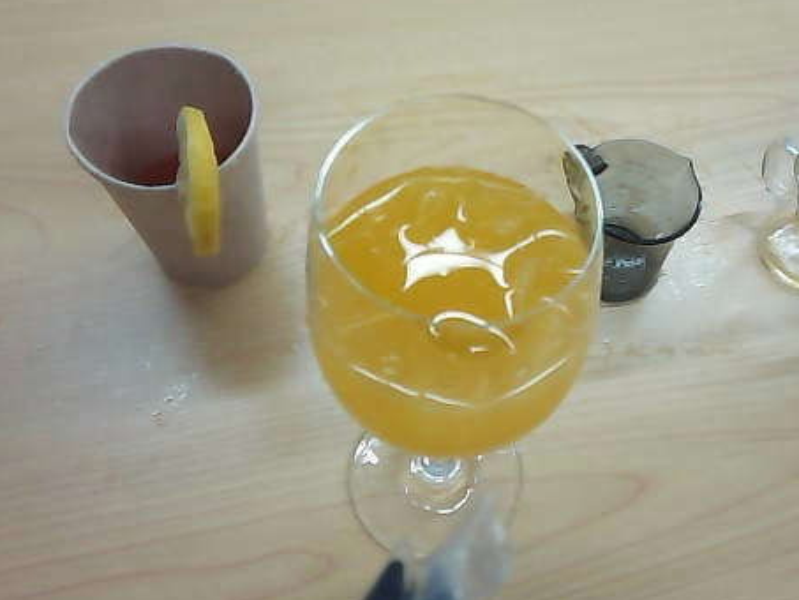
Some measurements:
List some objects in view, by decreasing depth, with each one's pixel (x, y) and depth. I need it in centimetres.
white cup: [120, 117], 34.3 cm
yellow lemon slice: [198, 184], 27.1 cm
wine glass: [454, 253], 20.0 cm

